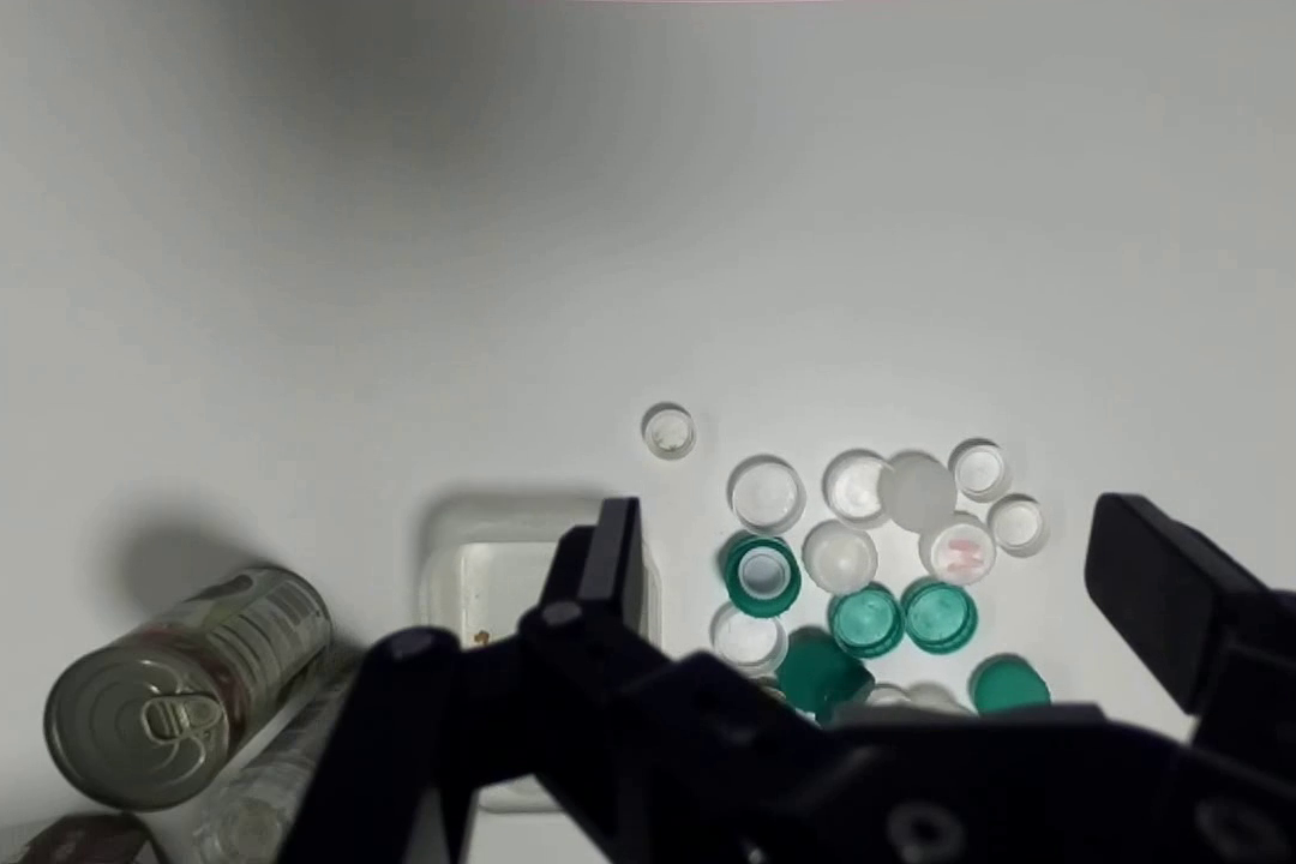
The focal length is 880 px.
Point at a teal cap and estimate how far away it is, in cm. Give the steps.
Position in the image: (935, 601)
Edges: (904, 615), (977, 615)
Size in pixels = 977 - 904 = 73 px
Physical size: about 3.9 cm
Distance from the camera = focal length * physical size / size in pixels = 880 * 3.9 / 73 = 47.0 cm
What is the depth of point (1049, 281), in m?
0.455
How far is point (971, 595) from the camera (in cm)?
47.1
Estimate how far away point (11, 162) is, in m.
0.424
